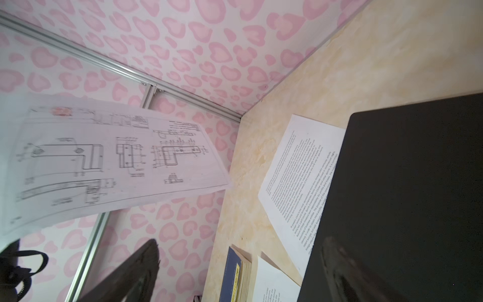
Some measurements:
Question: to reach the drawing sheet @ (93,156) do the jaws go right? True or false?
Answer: false

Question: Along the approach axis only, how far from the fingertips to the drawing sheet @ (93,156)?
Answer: I'd say 0.086 meters.

